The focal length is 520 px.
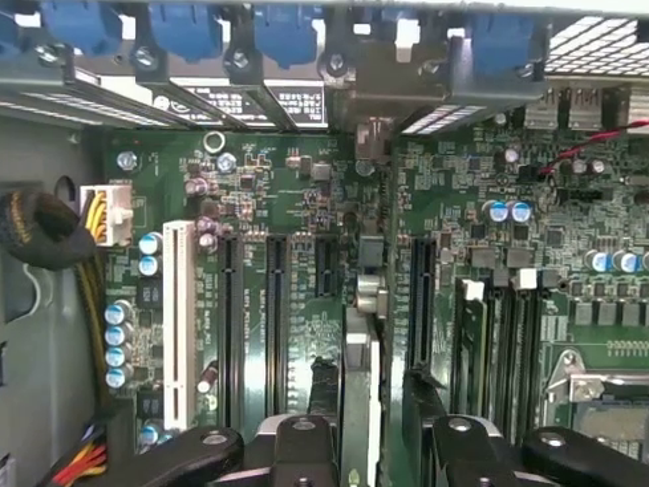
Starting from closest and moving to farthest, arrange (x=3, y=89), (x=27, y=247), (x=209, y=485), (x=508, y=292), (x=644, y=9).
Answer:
(x=644, y=9)
(x=209, y=485)
(x=3, y=89)
(x=27, y=247)
(x=508, y=292)

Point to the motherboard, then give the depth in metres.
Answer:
(280,216), 0.223 metres

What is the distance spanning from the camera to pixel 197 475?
9.1 centimetres

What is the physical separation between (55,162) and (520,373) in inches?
8.22

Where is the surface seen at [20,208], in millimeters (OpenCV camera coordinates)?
(-94, -11, 164)

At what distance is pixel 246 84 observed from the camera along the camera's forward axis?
0.372ft

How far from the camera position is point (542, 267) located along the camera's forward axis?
0.731 feet

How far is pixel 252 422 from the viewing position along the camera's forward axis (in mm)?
233

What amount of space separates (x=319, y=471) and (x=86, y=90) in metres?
0.10

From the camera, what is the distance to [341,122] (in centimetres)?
19.0

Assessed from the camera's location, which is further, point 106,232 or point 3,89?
point 106,232

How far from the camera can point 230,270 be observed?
221 mm

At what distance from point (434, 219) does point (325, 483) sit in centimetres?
15.2

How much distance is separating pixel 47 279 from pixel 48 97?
0.08 m

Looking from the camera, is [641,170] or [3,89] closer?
[3,89]

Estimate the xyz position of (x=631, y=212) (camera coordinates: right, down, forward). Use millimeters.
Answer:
(133, -13, 219)

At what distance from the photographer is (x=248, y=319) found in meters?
0.23

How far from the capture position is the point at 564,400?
22.9cm
